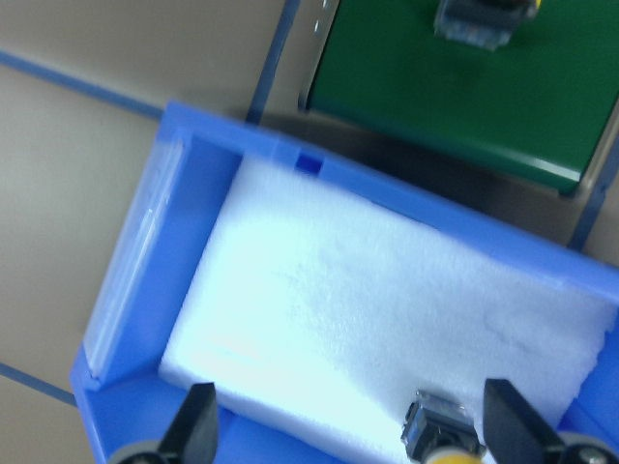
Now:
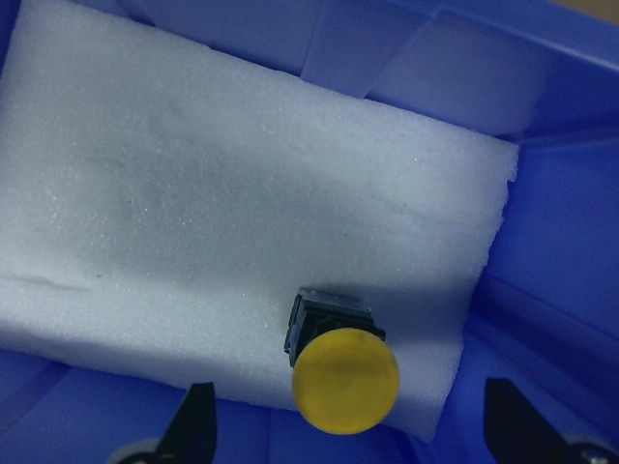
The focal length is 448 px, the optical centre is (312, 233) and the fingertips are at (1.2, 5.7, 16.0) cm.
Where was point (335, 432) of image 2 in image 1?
out of view
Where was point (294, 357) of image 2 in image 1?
[413, 452]
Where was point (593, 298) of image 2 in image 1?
out of view
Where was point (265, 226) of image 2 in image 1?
[396, 339]
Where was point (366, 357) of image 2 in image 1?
out of view
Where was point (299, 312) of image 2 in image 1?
[418, 415]
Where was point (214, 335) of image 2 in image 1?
[346, 413]
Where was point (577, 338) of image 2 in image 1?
out of view
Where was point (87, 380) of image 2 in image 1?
[247, 426]
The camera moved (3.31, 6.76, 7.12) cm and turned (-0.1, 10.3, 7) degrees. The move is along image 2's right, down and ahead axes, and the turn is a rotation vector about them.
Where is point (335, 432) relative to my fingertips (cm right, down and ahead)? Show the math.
Match in image 1: out of view, so can't triangulate
Estimated depth ≈ 15.9 cm
Right of the camera = (x - centre x) × depth / focal length = (335 - 312) × 15.9 / 448 = 0.8 cm
Down from the camera = (y - centre y) × depth / focal length = (432 - 233) × 15.9 / 448 = 7.1 cm
From the fingertips = (right, down, depth) - fingertips = (0.8, 7.1, 15.9) - (1.2, 5.7, 16.0) = (-0.4, 1.4, -0.1) cm
Between the fingers? maybe
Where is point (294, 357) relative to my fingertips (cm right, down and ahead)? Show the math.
Match in image 1: (413, 452)
Lens distortion: small
With the camera's turn undone = (413, 452) rotated by (0.1, -10.3, -7) degrees = (356, 436)
Parallax in y = 436 - 357 = 79 px
Pixels from centre = 436 - 233 = 203 px
Depth = (focal length × move down - pixels from centre × move ahead) / parallax = (448 × 6.76 - 203 × 7.12) / 79 = (3028.48 - 1445.36) / 79 = 1583.12 / 79 = 20.0 cm
Right of the camera = (x - centre x) × depth / focal length = (294 - 312) × 20.0 / 448 = -0.8 cm
Down from the camera = (y - centre y) × depth / focal length = (357 - 233) × 20.0 / 448 = 5.5 cm
From the fingertips = (right, down, depth) - fingertips = (-0.8, 5.5, 20.0) - (1.2, 5.7, 16.0) = (-2.0, -0.2, 4.0) cm
Between the fingers? no
